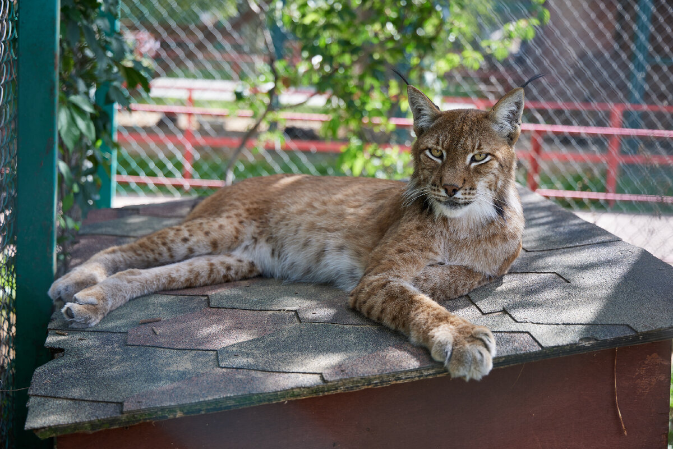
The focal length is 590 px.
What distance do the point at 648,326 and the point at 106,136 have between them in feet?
13.0

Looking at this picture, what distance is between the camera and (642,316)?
2590 millimetres

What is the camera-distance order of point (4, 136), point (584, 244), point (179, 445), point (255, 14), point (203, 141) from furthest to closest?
point (203, 141), point (255, 14), point (584, 244), point (4, 136), point (179, 445)

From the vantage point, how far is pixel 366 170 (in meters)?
6.16

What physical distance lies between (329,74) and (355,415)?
4.07m

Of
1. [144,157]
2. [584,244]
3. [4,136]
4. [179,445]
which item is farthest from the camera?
[144,157]

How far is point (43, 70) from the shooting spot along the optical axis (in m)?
3.08

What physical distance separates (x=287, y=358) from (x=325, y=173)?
6.77 m

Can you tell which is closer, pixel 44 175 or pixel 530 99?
pixel 44 175

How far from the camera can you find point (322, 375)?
2260 millimetres

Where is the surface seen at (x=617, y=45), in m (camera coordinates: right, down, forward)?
(3.87, -2.46, 8.11)

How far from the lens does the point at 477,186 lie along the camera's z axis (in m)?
2.89

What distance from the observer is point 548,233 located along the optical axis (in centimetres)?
387

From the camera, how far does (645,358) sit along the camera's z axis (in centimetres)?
261

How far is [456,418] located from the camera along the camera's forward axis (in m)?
2.47

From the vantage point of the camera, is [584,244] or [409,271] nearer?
[409,271]

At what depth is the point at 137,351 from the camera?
8.37 feet

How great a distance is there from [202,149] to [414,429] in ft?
29.2

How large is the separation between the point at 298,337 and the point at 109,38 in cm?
287

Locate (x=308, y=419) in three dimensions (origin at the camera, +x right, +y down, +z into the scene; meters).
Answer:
(-0.11, 0.77, 2.32)

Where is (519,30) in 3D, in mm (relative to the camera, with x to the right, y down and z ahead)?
(1803, -1914, 5805)

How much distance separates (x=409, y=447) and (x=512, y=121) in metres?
1.68

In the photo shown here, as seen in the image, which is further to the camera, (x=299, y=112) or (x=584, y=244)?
(x=299, y=112)
